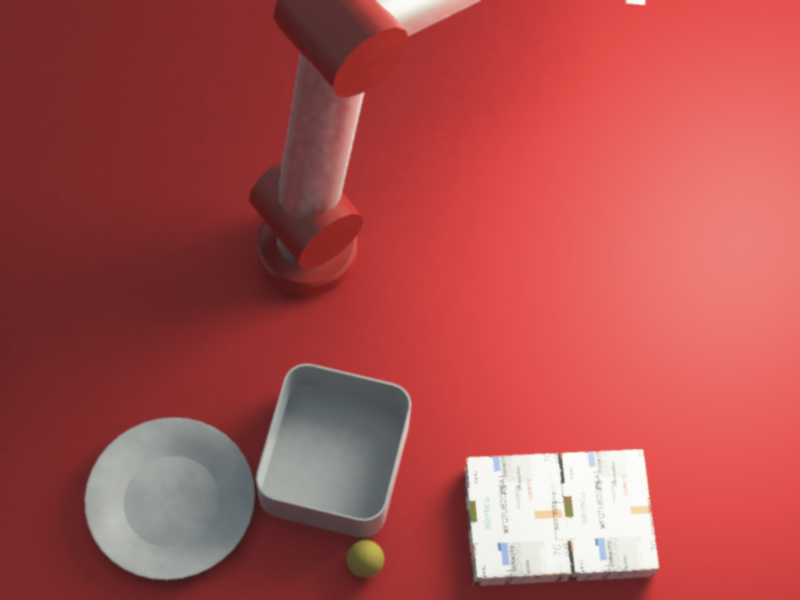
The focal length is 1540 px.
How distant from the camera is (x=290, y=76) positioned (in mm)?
2096

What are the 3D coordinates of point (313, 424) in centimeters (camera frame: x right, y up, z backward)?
(-10.5, -15.2, -188.0)

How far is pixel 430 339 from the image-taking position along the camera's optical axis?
1.938 metres

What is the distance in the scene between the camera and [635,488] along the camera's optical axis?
182.7cm

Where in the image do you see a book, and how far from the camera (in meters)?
(559,517), 1.808 meters

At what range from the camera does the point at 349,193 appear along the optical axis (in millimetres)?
2023

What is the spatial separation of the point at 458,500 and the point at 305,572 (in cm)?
20.2

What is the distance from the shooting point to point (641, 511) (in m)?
1.816

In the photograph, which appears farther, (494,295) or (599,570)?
(494,295)

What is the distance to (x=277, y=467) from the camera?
1.855 meters

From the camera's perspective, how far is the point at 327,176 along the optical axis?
175.8 centimetres

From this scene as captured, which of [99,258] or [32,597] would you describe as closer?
[32,597]

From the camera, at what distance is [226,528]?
181.1cm

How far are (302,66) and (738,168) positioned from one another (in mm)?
713

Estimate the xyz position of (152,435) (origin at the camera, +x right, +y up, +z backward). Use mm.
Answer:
(-298, -163, -1853)

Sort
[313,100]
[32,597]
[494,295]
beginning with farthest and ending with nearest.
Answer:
[494,295], [32,597], [313,100]

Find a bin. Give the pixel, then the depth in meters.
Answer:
[333, 450], 1.867 meters

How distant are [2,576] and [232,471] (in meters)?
0.290

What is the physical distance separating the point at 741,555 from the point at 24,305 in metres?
0.932
